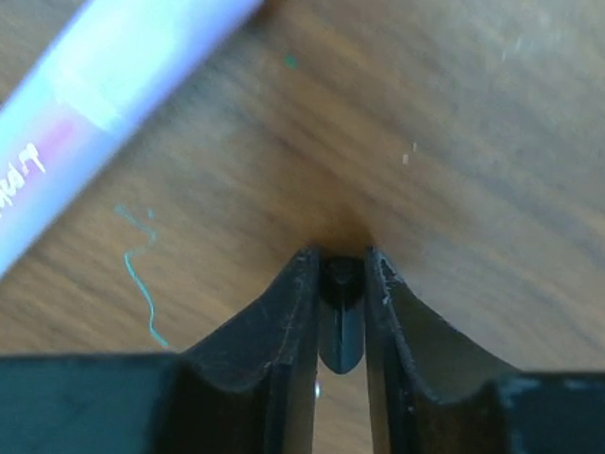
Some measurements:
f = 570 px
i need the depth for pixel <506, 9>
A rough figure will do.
0.12 meters.
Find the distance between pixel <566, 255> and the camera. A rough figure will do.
0.15 meters.
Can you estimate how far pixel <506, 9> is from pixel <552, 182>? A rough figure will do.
0.05 meters.
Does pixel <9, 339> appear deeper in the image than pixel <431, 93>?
Yes.
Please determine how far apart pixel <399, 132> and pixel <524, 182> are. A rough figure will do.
0.04 meters.
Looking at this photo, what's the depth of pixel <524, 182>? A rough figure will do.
0.14 meters.
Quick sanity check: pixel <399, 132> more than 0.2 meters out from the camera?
No.
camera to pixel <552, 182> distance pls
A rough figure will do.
0.14 meters.
